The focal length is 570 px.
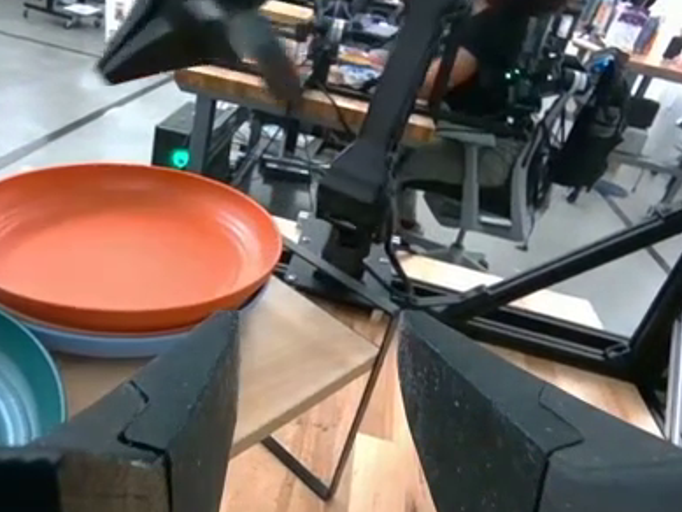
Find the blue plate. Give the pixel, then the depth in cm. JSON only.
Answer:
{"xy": [88, 335], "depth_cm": 26.6}

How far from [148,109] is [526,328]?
3.377 metres

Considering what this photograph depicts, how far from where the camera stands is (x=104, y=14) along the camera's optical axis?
5043mm

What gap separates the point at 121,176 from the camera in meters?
0.405

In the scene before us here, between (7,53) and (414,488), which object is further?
(7,53)

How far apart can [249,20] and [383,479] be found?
0.368 m

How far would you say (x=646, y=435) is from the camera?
6.6cm

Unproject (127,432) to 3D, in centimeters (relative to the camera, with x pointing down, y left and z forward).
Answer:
(1.9, 2.3, 5.9)

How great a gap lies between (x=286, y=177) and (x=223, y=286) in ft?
8.022

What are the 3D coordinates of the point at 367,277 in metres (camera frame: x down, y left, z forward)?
(0.026, -0.029, 0.694)

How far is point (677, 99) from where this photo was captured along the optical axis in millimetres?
4095

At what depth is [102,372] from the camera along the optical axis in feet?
0.946

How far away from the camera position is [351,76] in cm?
172.4

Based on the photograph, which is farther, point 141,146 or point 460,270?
point 141,146

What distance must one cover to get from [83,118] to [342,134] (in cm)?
226.0

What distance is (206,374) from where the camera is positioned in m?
0.074

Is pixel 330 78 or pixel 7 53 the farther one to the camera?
pixel 7 53

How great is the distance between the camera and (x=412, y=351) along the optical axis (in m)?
0.097
